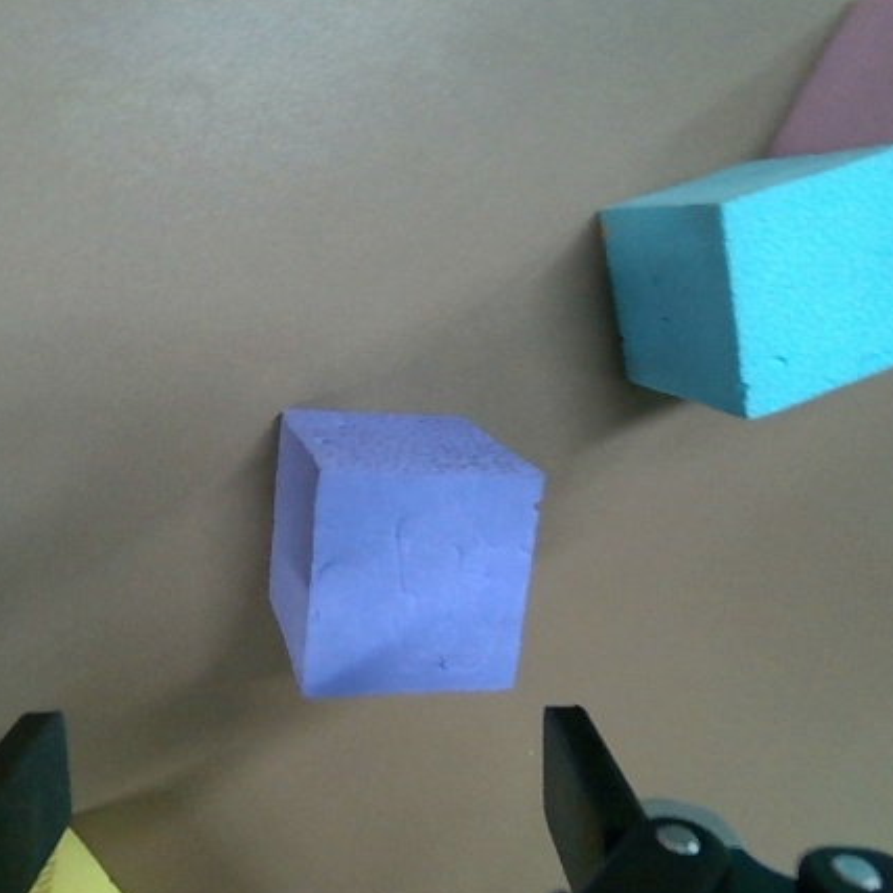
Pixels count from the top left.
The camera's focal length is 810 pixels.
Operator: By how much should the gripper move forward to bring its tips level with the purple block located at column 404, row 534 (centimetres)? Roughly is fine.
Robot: about 4 cm
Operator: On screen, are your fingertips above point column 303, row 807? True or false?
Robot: true
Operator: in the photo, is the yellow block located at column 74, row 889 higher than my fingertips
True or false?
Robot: false
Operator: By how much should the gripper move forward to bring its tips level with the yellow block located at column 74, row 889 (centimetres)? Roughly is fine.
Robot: about 7 cm
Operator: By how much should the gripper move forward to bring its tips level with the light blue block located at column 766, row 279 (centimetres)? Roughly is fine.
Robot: about 5 cm
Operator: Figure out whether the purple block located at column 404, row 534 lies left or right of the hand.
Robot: right
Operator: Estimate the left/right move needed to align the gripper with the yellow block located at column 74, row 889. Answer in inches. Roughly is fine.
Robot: left: 3 in
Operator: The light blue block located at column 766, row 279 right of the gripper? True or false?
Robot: true
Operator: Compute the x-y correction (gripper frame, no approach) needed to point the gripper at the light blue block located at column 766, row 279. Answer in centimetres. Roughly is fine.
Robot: right: 12 cm and up: 9 cm
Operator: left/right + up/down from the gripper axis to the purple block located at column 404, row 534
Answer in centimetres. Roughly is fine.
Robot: right: 2 cm and up: 3 cm
